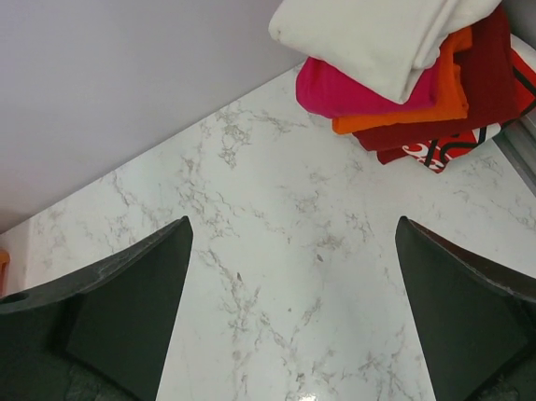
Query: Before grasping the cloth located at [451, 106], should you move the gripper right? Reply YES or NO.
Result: YES
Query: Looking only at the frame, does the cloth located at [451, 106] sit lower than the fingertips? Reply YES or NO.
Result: NO.
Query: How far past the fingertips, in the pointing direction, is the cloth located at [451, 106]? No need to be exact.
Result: 8 in along the approach axis.
